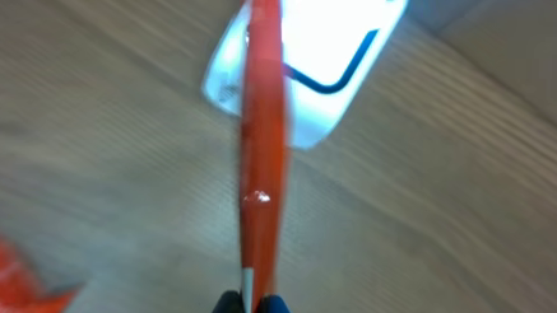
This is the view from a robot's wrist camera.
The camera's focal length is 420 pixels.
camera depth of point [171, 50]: 309 millimetres
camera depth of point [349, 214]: 321 millimetres
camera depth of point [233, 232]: 298 millimetres
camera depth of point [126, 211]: 284 millimetres
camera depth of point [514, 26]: 320 millimetres
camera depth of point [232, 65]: 259 millimetres
